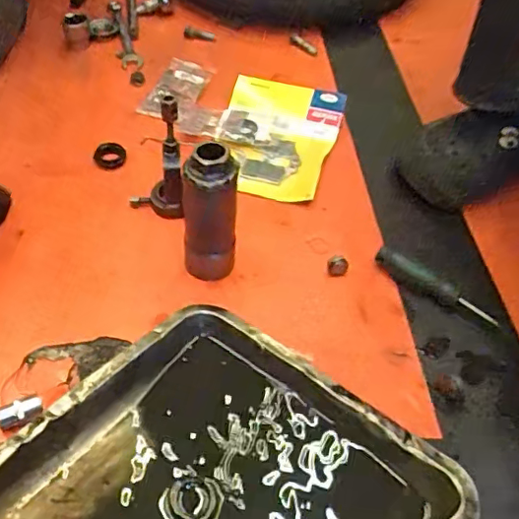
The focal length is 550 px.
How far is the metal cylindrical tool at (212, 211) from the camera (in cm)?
53.5
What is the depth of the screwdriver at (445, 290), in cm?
55.2
